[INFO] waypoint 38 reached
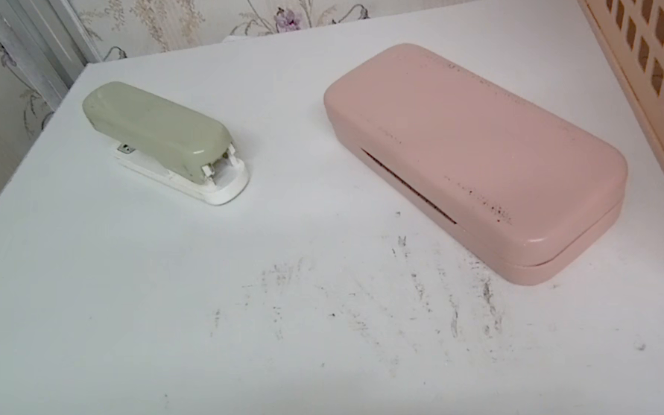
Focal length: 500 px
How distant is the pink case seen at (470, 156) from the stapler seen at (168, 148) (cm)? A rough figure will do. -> 16
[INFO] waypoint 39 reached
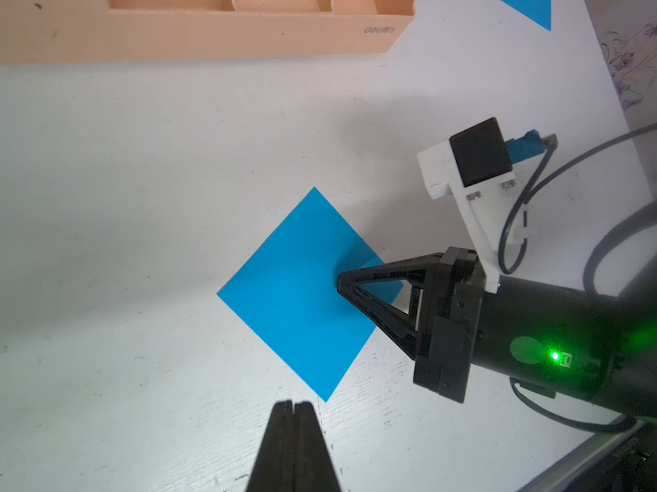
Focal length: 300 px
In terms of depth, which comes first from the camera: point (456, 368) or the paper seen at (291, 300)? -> point (456, 368)
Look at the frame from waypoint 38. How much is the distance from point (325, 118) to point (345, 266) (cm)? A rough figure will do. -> 12
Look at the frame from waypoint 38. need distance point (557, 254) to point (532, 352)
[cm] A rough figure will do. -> 4
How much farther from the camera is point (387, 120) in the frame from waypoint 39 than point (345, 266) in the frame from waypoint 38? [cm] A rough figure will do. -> 7
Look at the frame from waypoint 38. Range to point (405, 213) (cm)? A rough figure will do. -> 25
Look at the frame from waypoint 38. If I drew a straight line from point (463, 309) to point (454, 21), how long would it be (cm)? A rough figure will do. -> 24
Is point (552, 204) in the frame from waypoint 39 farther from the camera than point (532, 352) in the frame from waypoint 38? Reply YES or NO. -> YES
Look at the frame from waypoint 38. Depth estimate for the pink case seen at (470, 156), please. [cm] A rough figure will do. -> 22
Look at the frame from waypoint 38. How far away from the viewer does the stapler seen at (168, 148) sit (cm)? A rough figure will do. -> 28
